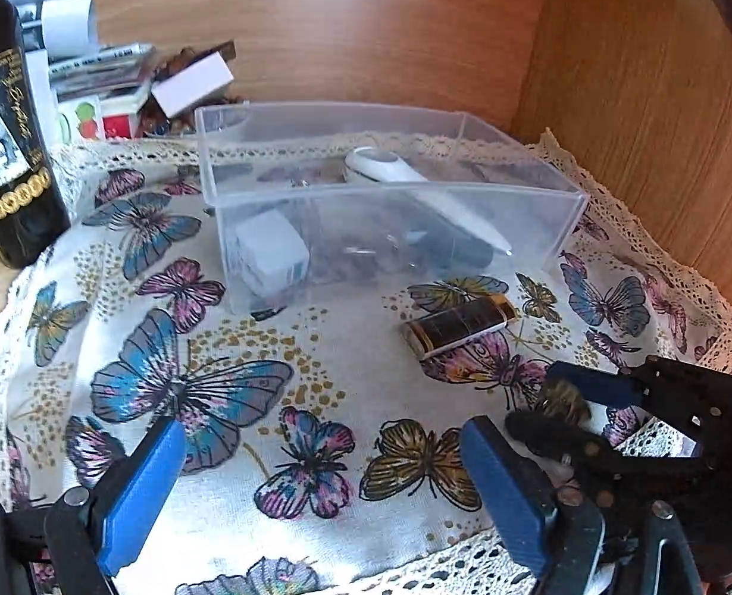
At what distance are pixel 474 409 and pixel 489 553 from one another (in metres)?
0.07

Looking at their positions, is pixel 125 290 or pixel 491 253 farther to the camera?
pixel 491 253

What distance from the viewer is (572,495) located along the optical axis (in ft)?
0.23

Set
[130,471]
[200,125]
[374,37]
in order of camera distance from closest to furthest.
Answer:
[130,471] → [200,125] → [374,37]

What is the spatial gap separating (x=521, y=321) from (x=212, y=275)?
0.20 metres

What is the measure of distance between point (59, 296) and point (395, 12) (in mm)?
445

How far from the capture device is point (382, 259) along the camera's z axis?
204mm

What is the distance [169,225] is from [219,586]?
22.2 cm

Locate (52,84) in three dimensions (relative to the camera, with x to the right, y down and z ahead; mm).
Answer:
(-226, -169, 160)

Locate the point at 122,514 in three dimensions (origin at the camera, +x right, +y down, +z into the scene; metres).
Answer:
(-0.053, 0.048, 0.057)

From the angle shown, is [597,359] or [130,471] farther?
[597,359]

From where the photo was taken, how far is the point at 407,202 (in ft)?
0.57

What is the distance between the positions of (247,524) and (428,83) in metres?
0.50

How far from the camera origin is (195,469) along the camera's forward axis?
121 millimetres

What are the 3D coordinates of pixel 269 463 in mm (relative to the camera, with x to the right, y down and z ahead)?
(-37, 67, 132)

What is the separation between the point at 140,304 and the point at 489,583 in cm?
22.0

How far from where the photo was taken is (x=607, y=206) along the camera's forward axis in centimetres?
38.4

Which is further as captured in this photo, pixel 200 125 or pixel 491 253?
pixel 491 253

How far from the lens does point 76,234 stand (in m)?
0.20

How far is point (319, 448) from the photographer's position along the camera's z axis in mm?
142

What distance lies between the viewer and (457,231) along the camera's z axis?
0.21 meters

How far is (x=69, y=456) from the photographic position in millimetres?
98

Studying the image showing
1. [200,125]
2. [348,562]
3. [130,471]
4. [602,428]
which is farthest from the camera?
[200,125]
